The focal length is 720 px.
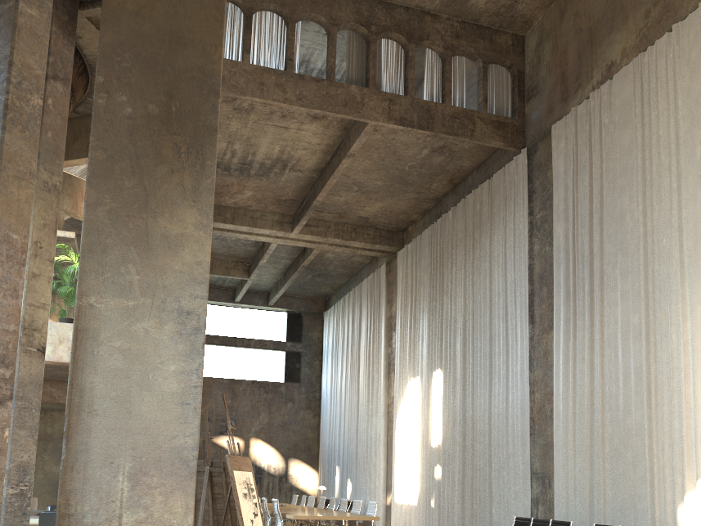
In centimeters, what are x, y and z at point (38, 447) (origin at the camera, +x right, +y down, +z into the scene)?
(-1182, 690, 2652)

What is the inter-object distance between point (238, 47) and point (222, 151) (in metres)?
3.53

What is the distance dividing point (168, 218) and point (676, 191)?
8.20 metres

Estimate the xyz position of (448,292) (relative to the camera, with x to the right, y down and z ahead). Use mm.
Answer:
(2583, 780, 19029)

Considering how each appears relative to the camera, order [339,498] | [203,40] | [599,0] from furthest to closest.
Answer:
1. [339,498]
2. [599,0]
3. [203,40]

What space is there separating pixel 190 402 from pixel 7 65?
2.94 meters

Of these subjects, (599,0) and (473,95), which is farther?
(473,95)

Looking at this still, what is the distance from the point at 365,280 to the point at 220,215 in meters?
6.50

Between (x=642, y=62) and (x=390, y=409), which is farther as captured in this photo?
(x=390, y=409)

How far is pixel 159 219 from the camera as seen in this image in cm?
653

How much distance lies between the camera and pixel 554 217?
14.6 metres

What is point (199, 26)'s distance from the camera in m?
7.18

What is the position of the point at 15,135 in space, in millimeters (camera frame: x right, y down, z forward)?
(-2521, -943, 5666)

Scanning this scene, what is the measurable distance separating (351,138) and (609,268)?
6805mm

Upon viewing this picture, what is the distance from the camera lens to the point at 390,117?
15696mm

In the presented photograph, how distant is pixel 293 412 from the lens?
30.1 m

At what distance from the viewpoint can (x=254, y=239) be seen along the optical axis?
74.9 feet

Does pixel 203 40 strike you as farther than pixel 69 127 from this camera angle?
No

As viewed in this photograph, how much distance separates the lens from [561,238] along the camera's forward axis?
46.8 ft

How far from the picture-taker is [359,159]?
1856 cm

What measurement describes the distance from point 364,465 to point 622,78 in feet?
49.4

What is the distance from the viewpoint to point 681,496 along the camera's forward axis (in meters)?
10.1

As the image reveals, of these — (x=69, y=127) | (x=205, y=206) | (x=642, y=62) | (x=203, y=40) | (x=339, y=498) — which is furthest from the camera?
(x=339, y=498)
